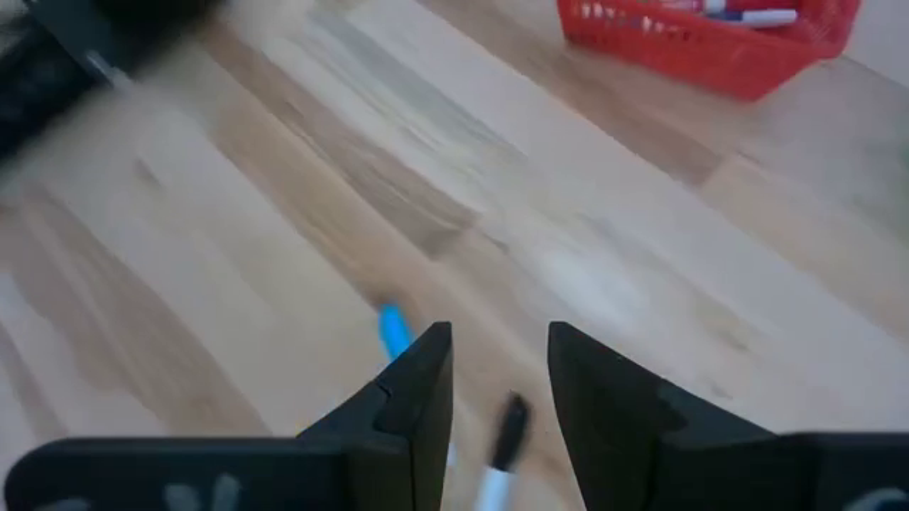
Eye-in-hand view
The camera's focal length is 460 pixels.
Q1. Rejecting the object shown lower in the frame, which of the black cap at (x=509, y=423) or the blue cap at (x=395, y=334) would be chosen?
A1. The blue cap.

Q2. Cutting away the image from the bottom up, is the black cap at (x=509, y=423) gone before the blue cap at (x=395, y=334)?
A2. Yes.

